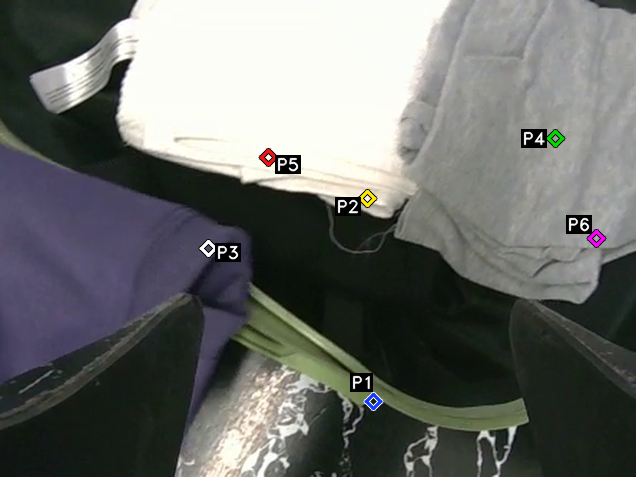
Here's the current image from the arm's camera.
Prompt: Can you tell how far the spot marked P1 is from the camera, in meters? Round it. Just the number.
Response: 0.39

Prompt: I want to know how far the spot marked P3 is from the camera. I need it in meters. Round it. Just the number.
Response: 0.25

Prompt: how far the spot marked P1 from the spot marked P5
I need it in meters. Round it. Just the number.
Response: 0.18

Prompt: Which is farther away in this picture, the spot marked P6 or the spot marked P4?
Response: spot marked P4

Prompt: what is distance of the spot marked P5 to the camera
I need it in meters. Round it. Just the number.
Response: 0.32

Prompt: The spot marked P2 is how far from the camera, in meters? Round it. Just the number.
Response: 0.33

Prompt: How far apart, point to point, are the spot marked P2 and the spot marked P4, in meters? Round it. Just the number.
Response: 0.14

